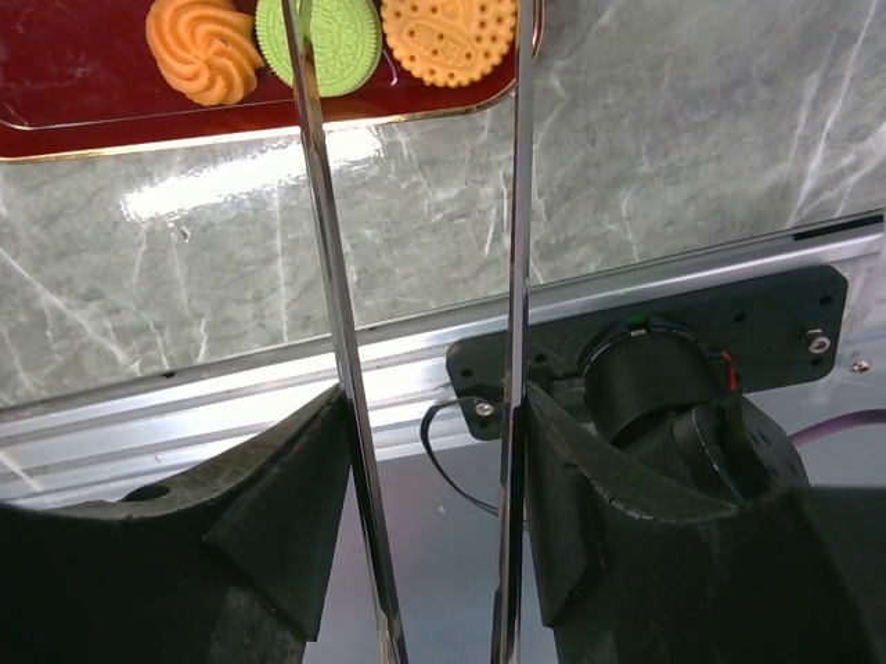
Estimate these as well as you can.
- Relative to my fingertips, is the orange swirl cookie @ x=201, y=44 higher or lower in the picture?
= higher
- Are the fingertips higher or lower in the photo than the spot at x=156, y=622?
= higher
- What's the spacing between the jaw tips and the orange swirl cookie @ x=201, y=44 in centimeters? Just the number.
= 15.7
